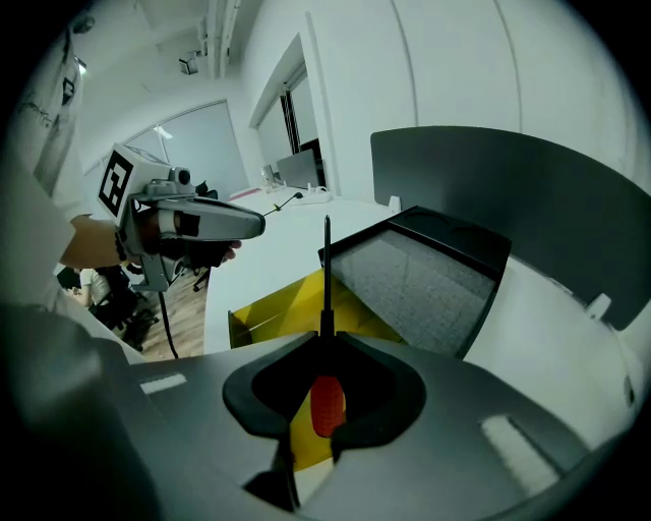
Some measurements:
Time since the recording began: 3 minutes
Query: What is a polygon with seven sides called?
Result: A heptagon
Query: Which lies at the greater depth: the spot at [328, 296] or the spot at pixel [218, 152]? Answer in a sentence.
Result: Comparing the spot at pixel [218, 152] and the spot at [328, 296], the more distant object is the spot at pixel [218, 152].
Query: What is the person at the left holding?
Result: A hand-held gripper device
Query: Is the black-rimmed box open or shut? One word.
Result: Open
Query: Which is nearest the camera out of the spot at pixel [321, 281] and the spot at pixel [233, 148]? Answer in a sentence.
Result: Of the spot at pixel [321, 281] and the spot at pixel [233, 148], the one in front from the camera's view is the spot at pixel [321, 281].
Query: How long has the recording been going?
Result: The recording has been going for 3 minutes.
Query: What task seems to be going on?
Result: Handling a small item with grippers
